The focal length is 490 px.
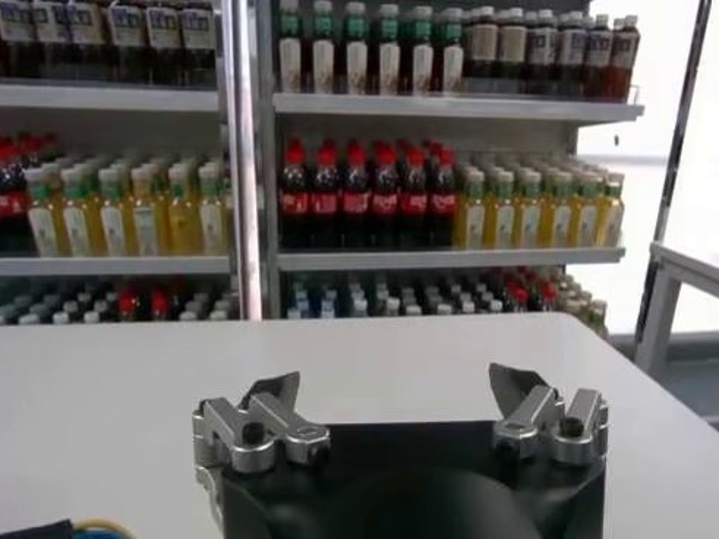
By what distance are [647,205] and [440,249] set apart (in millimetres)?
1063

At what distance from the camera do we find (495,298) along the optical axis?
1292 millimetres

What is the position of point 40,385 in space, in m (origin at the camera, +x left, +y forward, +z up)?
(0.316, 0.494, -0.116)

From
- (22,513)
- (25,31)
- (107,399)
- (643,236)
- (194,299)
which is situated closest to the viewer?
(22,513)

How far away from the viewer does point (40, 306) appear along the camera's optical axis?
123.2cm

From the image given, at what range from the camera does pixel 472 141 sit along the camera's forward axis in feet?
4.751

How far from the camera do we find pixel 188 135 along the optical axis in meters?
1.374

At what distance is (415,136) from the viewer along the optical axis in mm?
1418

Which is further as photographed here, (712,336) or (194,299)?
(712,336)

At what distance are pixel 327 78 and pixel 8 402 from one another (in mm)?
868

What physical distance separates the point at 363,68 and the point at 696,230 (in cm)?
156.9

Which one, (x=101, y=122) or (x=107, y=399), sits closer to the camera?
(x=107, y=399)

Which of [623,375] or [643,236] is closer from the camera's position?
[623,375]

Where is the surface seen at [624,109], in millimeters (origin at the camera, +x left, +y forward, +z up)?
(-634, 1127, 383)

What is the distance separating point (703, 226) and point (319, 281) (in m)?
1.577

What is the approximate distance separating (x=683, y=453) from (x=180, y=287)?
3.803 ft

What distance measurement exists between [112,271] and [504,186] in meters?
0.926

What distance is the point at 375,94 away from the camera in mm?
1115

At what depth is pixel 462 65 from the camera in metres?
1.118

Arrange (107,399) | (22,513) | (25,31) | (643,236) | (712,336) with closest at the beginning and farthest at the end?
(22,513)
(107,399)
(25,31)
(643,236)
(712,336)

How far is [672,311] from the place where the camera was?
41.75 inches

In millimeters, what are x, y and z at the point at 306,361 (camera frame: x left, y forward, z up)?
(58, 543, -102)

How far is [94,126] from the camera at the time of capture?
134.2cm
